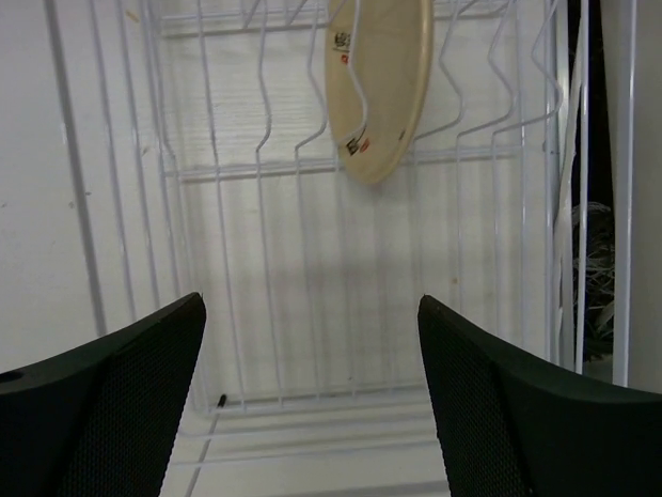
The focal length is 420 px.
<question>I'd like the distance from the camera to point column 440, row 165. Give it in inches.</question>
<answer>13.5 inches</answer>
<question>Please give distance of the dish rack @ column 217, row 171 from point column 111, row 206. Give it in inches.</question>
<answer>3.6 inches</answer>
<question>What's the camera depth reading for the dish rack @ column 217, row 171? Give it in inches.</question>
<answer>13.2 inches</answer>
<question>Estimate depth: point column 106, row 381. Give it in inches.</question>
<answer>3.2 inches</answer>
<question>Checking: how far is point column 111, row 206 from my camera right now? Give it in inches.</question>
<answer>13.3 inches</answer>
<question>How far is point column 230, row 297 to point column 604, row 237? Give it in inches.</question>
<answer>12.7 inches</answer>
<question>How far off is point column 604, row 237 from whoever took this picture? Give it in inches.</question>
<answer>14.0 inches</answer>
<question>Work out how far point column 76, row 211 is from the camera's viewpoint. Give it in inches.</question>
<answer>13.2 inches</answer>
